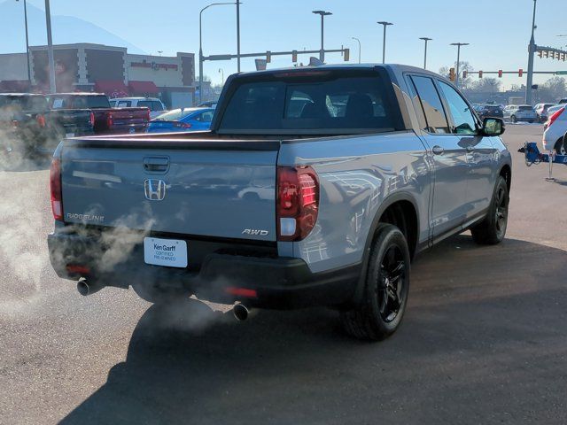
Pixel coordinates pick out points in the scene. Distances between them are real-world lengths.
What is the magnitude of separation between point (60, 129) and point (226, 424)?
15152mm

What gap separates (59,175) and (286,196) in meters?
1.72

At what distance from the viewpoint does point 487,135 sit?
20.4ft

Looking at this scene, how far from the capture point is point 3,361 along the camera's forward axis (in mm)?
3920

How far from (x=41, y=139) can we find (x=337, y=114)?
14.0 m

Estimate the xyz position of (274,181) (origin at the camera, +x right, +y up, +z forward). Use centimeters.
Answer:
(-5, 17, 331)

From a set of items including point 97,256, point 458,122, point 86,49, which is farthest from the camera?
point 86,49

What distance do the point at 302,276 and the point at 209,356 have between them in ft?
3.45

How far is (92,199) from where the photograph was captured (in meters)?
3.96

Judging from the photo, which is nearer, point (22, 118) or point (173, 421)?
point (173, 421)

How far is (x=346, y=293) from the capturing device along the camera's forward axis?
3738 millimetres

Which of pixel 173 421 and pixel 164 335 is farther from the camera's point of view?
pixel 164 335

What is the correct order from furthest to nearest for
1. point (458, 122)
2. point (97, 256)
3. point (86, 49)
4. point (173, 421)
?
point (86, 49) → point (458, 122) → point (97, 256) → point (173, 421)

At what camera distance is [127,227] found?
3832 mm

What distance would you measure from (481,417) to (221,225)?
174cm

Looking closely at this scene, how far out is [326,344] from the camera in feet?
13.8

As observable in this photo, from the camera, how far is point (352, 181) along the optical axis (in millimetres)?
3691

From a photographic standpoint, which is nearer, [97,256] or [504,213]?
[97,256]

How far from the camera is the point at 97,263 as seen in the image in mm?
3893

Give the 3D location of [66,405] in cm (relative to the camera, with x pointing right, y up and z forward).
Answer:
(-119, -106, 336)

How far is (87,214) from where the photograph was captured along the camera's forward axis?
4008mm

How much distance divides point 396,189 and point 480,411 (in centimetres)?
157

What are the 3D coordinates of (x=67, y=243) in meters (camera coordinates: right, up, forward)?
(-1.40, -0.20, 3.98)
